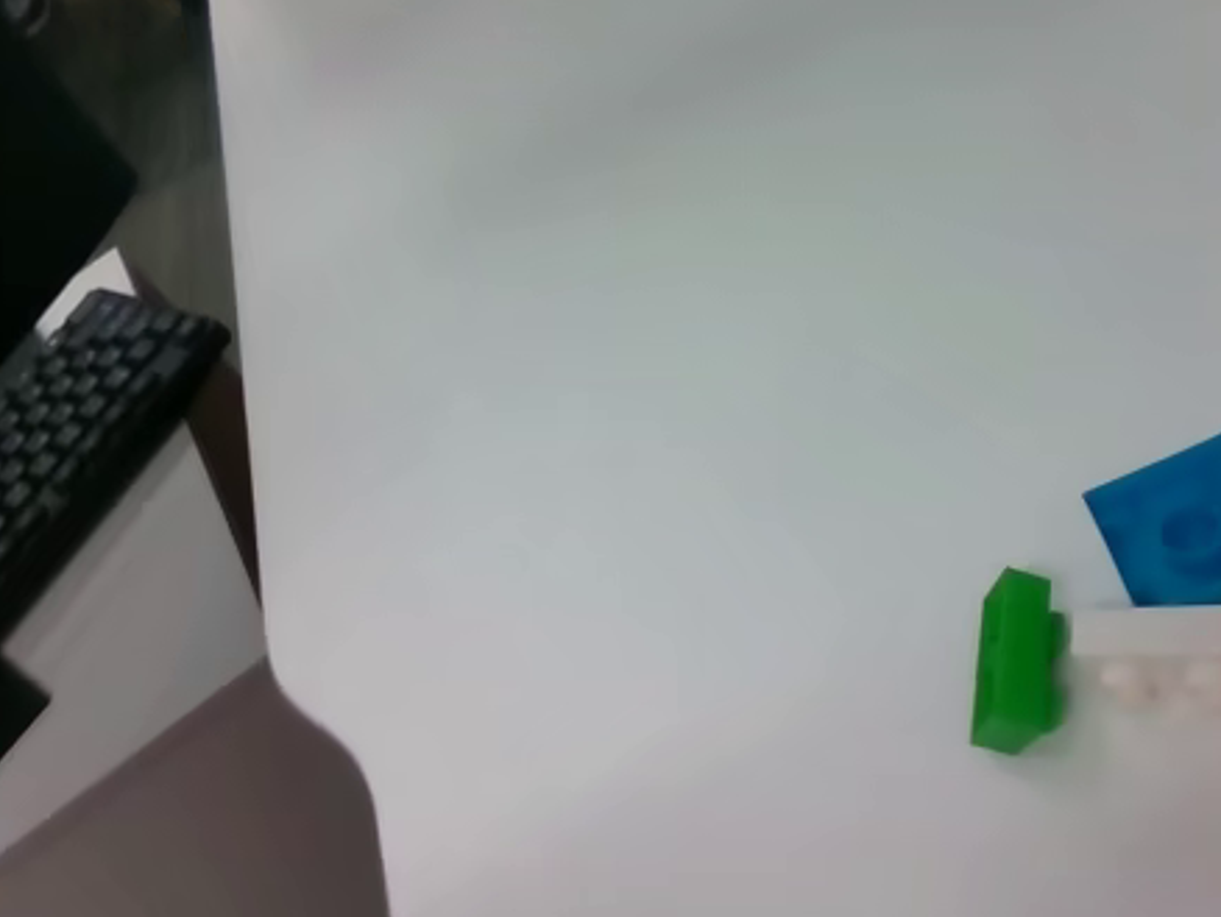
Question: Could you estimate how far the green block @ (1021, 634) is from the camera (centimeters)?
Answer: Its depth is about 32.1 centimeters.

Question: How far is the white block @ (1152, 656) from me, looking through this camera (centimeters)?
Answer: About 30.8 centimeters.

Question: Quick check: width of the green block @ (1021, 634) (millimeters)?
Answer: Roughly 14 millimeters.

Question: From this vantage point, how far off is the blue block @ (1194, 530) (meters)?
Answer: I'd say 0.324 meters.

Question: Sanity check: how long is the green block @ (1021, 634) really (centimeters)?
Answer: Maybe 3.4 centimeters.

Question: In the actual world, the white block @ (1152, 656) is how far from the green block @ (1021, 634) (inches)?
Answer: roughly 1.0 inches

